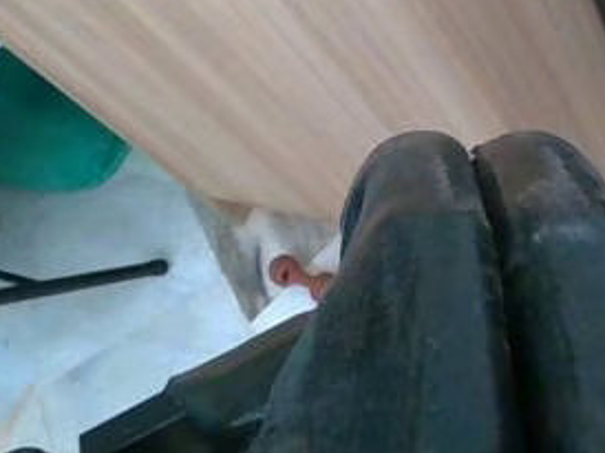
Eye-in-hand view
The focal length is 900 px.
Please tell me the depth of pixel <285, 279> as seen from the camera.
115.5 cm
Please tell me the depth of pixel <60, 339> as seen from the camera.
132.6 cm
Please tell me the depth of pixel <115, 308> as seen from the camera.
129.8 cm
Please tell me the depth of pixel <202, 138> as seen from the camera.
98.0 cm
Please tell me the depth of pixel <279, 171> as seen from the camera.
97.0 cm
